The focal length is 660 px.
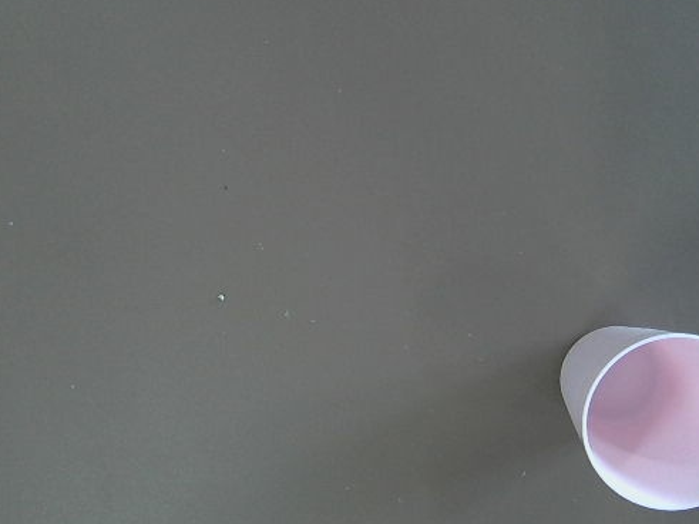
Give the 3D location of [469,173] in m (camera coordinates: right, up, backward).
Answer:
(0.063, 0.047, -0.351)

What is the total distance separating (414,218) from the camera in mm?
355

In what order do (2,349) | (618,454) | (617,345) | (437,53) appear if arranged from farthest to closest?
(2,349)
(437,53)
(618,454)
(617,345)

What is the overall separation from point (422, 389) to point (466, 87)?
16.3 cm

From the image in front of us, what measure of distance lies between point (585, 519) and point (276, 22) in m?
0.317

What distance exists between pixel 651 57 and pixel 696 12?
0.031 m

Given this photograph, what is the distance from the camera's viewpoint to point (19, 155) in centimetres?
36.6

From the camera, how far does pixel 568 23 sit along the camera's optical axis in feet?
1.125

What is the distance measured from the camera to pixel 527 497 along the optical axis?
1.188ft

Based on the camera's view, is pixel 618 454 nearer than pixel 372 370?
Yes

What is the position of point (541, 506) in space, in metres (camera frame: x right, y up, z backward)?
(0.107, -0.136, -0.362)

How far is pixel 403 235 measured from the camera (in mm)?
356

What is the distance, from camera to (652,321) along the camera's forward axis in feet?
1.152

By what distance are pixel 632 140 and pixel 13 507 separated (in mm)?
402

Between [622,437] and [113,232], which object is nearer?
[622,437]

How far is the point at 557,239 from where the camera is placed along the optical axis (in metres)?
0.351

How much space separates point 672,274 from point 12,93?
1.204 feet

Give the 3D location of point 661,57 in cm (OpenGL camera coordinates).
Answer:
(15.9, 10.4, -34.1)

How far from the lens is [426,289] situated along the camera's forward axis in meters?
0.357

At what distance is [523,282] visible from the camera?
0.354m

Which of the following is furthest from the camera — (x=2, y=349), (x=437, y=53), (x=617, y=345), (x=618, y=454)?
(x=2, y=349)

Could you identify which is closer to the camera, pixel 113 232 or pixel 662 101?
pixel 662 101

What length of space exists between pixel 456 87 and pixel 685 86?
0.117m
